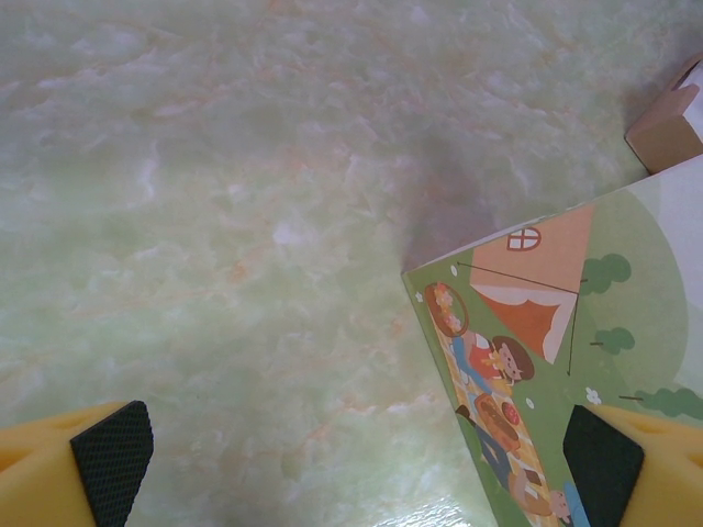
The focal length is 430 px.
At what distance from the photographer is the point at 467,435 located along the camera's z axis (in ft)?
1.07

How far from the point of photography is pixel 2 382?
0.24 metres

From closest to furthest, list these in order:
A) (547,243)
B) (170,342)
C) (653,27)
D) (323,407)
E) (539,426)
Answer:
(547,243)
(539,426)
(170,342)
(323,407)
(653,27)

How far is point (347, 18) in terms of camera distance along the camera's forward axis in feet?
1.20

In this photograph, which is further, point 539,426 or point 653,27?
point 653,27

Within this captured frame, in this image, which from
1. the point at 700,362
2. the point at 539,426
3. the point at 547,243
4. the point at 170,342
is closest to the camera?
the point at 700,362

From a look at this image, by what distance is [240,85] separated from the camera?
0.32 meters

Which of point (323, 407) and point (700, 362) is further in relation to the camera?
point (323, 407)

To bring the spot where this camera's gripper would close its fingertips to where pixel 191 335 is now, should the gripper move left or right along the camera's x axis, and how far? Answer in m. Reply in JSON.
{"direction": "left", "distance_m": 0.104}

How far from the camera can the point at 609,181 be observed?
439mm

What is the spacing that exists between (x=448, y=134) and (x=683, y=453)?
1.131 ft

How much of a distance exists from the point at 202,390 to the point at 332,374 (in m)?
0.09

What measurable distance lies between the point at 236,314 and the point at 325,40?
23.5 centimetres

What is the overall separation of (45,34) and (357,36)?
0.23m

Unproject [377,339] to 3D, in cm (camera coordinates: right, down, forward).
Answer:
(1.9, 5.7, 31.9)

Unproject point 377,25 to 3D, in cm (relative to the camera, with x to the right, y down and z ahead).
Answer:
(2.3, -20.8, 37.6)

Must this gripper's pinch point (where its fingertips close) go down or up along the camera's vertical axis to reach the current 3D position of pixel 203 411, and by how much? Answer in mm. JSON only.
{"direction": "down", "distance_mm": 63}

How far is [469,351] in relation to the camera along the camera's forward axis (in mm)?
288

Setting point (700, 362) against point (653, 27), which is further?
point (653, 27)

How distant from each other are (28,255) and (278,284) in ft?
0.49

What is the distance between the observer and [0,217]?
253mm

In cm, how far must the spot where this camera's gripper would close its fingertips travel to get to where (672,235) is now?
13.5

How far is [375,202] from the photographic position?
341mm

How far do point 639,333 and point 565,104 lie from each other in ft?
1.12

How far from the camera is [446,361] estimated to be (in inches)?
12.64

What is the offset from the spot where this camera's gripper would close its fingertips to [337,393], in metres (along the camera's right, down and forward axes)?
(-0.011, 0.061, 0.206)

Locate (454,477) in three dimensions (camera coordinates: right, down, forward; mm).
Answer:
(76, 159, 319)
